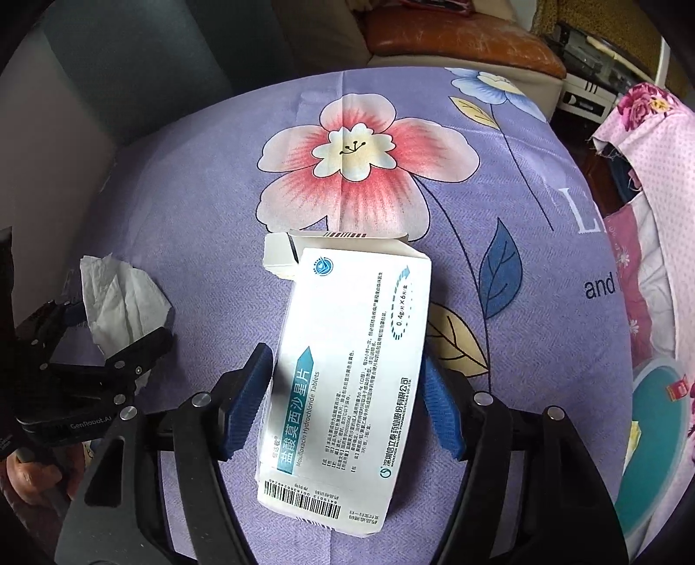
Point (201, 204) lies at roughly 193 millimetres from the camera.
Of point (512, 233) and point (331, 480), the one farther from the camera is point (512, 233).
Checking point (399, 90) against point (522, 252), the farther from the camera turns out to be point (399, 90).
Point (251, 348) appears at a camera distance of 138 millimetres.
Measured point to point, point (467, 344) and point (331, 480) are 88 millimetres apart.
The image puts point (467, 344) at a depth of 118 millimetres.
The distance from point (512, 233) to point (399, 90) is 176 millimetres.
